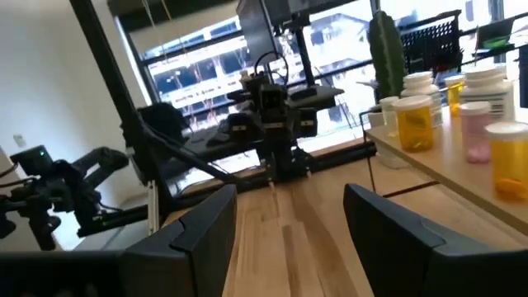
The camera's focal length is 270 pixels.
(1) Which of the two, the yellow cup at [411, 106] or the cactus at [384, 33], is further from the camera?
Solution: the cactus
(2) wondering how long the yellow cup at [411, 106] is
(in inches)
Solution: 2.8 in
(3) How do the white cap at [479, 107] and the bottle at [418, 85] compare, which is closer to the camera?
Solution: the white cap
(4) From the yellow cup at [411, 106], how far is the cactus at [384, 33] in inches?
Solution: 13.4 in
